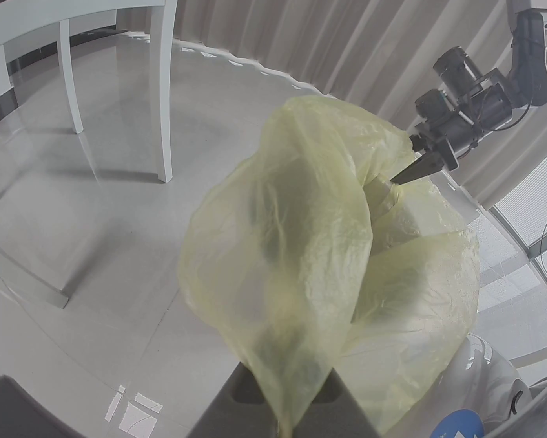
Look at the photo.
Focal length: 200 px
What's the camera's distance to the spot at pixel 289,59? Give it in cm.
108.1cm
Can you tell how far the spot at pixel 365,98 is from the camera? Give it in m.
1.127m
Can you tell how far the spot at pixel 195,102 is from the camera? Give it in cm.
68.3cm
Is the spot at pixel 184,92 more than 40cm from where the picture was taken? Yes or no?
Yes
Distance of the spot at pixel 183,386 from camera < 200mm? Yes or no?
No
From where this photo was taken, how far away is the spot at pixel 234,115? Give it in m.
0.701m
